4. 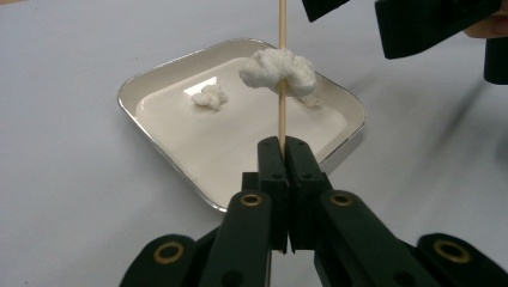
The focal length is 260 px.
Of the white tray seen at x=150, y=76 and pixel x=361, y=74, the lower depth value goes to the white tray seen at x=150, y=76.
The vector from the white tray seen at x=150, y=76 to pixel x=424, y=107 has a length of 25.0 centimetres.
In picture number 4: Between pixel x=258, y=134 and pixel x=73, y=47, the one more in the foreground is pixel x=258, y=134.
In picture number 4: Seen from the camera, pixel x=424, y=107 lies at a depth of 24.7 centimetres.
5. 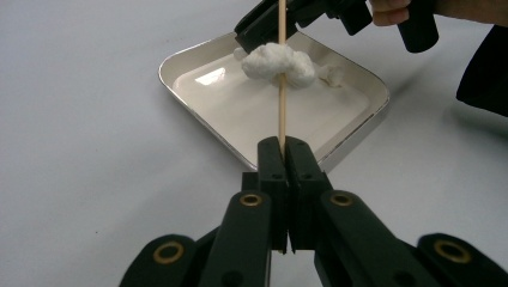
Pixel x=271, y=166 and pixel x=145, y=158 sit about 11.8 centimetres from each other.
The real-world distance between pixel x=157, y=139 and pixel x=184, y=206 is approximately 5.7 centimetres.
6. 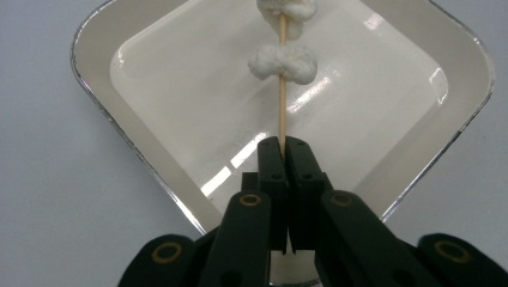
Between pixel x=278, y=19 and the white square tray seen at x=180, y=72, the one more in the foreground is pixel x=278, y=19.
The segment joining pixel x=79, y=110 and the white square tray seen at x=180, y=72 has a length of 5.1 centimetres.
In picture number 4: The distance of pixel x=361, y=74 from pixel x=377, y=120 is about 7.0 centimetres.
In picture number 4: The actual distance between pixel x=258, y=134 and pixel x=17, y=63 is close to 22.4 centimetres.
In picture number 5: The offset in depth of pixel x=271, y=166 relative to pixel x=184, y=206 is -7.0 centimetres.
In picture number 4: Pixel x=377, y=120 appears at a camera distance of 22.8 centimetres.
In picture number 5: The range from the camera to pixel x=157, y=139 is 18.4 centimetres.
